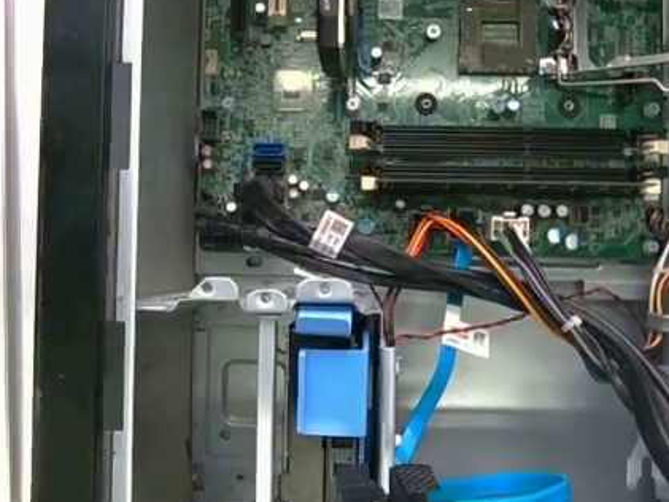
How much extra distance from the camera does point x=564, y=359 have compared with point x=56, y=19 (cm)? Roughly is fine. Approximately 17 cm.
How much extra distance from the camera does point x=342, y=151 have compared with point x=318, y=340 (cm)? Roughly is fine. Approximately 14 cm.
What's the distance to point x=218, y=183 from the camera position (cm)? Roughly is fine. I'd estimate 34 cm.
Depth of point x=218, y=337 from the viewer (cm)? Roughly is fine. 35 cm.
